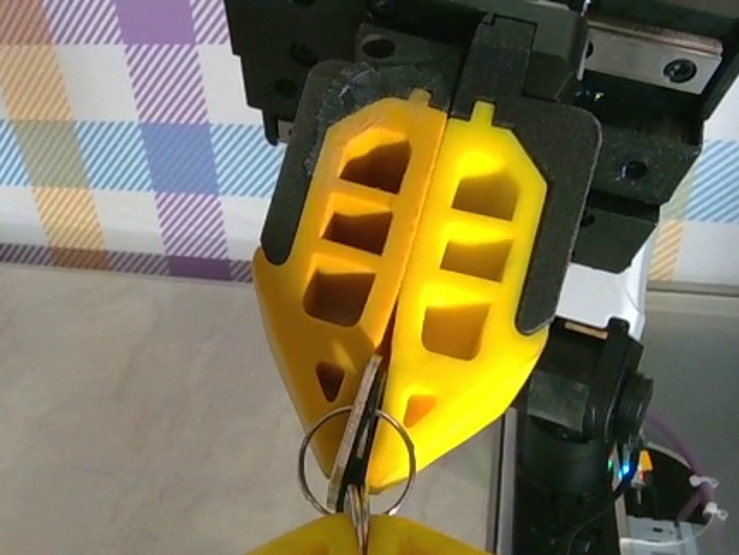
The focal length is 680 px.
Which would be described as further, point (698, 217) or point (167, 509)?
point (698, 217)

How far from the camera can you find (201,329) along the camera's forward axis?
702 mm

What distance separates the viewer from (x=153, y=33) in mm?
736

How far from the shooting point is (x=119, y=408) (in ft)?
1.961

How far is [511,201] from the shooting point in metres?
0.112

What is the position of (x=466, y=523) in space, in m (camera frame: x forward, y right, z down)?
(0.477, 0.069, 0.176)

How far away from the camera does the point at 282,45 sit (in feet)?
0.452

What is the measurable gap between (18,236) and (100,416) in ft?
1.467

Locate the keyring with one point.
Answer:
(411, 452)

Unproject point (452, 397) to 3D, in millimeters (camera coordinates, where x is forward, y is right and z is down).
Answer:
(106, 13, 19)

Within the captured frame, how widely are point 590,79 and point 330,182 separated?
65 millimetres

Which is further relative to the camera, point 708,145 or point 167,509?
point 708,145

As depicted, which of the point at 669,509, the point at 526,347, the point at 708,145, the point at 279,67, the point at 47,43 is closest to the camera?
the point at 526,347

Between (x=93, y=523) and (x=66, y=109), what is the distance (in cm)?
52.3

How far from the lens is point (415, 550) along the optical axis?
0.261ft

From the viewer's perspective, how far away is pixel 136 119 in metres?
0.792

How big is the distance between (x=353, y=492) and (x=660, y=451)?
1.648 ft

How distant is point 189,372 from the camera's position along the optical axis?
2.100ft
